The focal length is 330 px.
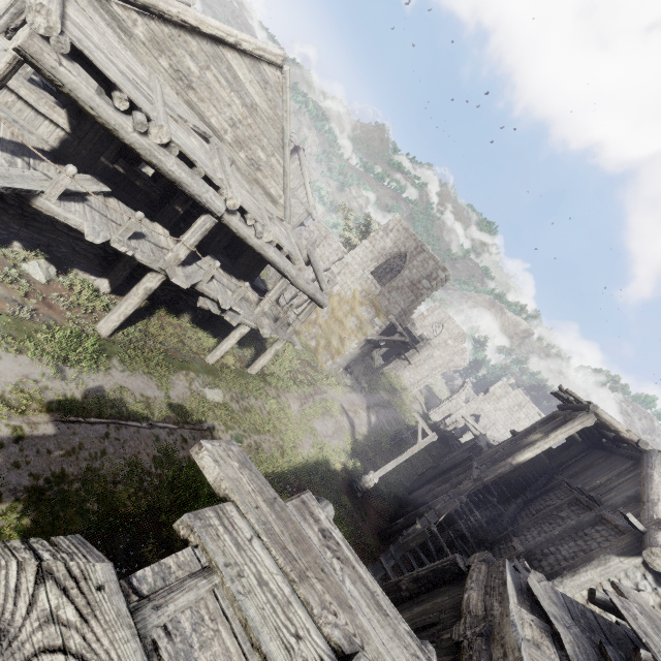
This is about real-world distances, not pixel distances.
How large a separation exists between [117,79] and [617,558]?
1552 centimetres

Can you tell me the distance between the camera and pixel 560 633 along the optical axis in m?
4.45

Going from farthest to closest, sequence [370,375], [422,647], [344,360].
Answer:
[370,375]
[344,360]
[422,647]

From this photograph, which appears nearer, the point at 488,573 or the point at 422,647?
the point at 422,647

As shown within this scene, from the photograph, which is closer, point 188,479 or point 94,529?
point 94,529

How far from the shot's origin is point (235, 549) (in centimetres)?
207

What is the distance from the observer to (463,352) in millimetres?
44219

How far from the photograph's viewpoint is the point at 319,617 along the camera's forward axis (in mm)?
2105

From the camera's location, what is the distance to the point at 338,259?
88.2 feet

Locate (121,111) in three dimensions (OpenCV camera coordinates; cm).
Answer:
(-428, -449, 677)

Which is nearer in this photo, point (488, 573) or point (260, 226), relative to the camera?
point (488, 573)

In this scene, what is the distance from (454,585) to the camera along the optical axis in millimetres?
6340

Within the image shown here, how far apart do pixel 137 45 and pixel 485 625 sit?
1306 cm

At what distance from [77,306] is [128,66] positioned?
6.26 meters

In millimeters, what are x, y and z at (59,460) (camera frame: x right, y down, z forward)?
(-5117, 2447, 6238)

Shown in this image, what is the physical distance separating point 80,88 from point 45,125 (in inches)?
104

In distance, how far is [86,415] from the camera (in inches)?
288

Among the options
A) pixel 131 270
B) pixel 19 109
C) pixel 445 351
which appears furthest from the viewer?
pixel 445 351

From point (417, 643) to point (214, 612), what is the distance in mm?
1860

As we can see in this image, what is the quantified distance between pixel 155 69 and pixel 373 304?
707 inches

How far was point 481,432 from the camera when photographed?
31.1m

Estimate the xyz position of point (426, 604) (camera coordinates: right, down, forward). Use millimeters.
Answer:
(1799, 5163, 6223)

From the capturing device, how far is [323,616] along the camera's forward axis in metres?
2.13
